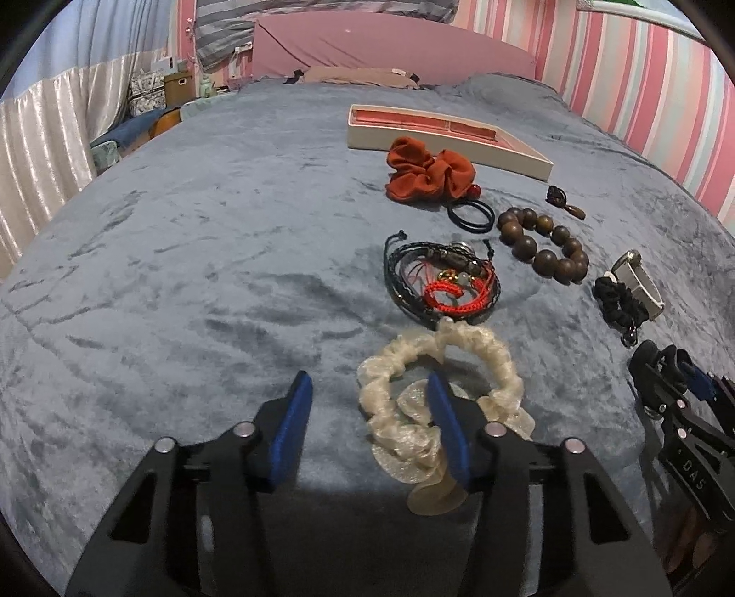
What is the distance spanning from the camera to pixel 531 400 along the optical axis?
0.385 feet

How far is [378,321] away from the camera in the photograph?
0.490ft

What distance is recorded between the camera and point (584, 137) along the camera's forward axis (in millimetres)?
612

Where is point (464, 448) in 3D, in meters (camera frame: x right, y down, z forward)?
(0.027, 0.042, 0.070)

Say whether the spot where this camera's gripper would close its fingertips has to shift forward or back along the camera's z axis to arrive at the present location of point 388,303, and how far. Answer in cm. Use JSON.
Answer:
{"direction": "forward", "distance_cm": 2.7}

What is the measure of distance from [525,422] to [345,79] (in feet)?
5.559

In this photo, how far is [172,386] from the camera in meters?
0.107

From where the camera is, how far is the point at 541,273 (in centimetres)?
18.6

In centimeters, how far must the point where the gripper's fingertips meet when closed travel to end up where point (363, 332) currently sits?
2.3

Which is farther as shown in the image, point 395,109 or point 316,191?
point 395,109

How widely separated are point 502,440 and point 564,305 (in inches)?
5.79

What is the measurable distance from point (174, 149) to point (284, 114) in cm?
27.7

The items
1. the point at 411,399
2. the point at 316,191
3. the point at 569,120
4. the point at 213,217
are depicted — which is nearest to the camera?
the point at 411,399

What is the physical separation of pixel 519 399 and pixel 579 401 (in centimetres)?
5.7

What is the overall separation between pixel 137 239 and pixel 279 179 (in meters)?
0.154

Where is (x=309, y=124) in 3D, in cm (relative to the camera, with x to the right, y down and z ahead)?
(-11.1, -33.4, 45.0)

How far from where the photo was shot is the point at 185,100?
1.306 metres

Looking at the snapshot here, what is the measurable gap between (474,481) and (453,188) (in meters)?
0.230

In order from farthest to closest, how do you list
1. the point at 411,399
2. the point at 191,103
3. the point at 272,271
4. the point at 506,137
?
the point at 191,103
the point at 506,137
the point at 272,271
the point at 411,399

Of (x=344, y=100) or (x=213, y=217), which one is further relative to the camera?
(x=344, y=100)

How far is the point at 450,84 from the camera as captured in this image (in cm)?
141.7

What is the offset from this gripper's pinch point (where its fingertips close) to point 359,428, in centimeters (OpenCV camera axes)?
(-0.3, 1.7, -2.2)

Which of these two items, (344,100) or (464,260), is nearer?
(464,260)

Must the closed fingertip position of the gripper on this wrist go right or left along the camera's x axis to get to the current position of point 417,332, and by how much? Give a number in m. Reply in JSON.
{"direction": "right", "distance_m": 0.026}

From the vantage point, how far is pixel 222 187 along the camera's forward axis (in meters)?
0.246

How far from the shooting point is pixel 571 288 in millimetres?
183

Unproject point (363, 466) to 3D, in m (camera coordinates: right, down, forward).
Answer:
(-0.002, 0.064, 0.096)
